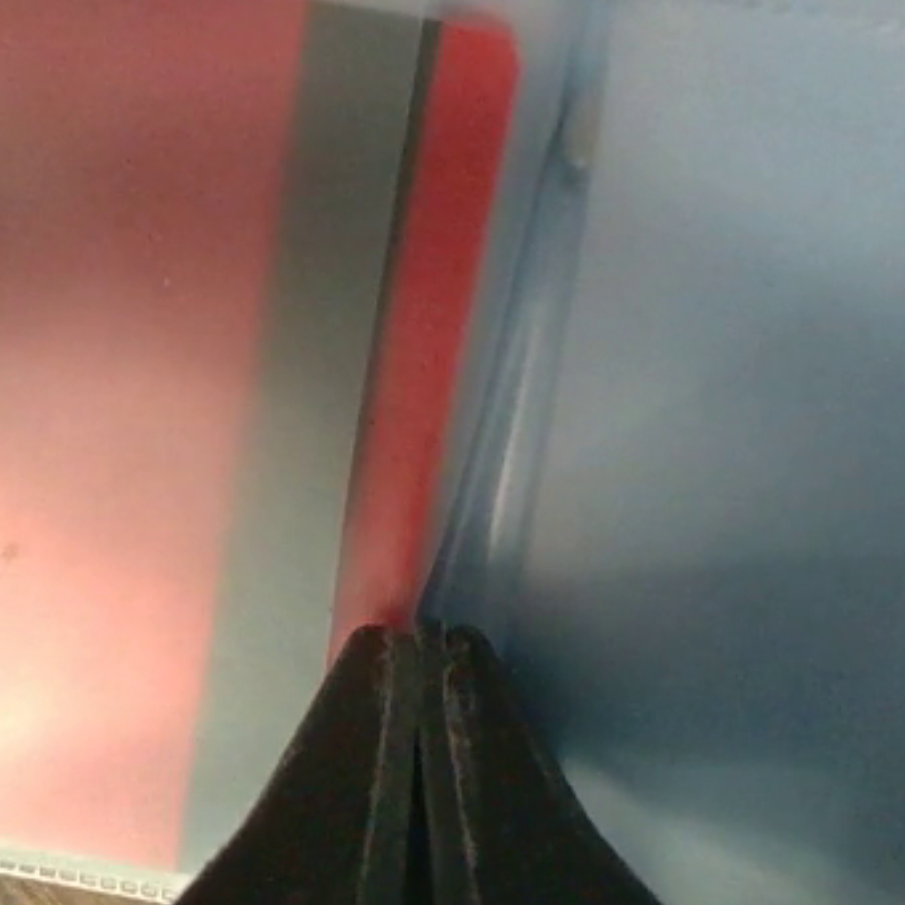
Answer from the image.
Laying a cloth over one half of the frame, right or left, which half leaves the red card @ (62,346) covered?
a: right
b: left
=> b
Would you need to add to the blue-grey inner pocket @ (885,425)'s x-coordinate to reach the centre's x?
a: yes
b: no
=> b
Reading the objects left to right like words in a sentence, does the blue-grey inner pocket @ (885,425) come after or before the red card @ (62,346)?
a: before
b: after
=> b
